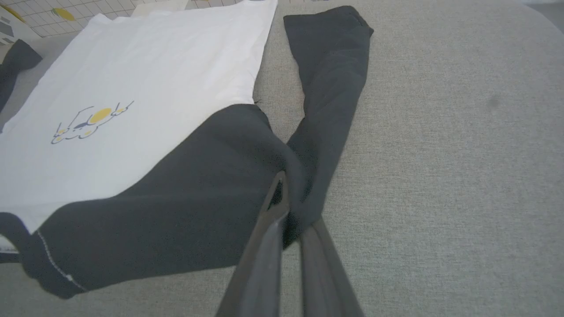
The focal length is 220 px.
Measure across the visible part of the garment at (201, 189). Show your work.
Actual size ~ 35.5 cm
Edge pixels: (52, 293), (365, 76)
Size in the image = sqrt((365 - 52)**2 + (293 - 76)**2) = 381 px
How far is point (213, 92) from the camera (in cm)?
24.1
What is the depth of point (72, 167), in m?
0.22
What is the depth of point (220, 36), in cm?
29.4
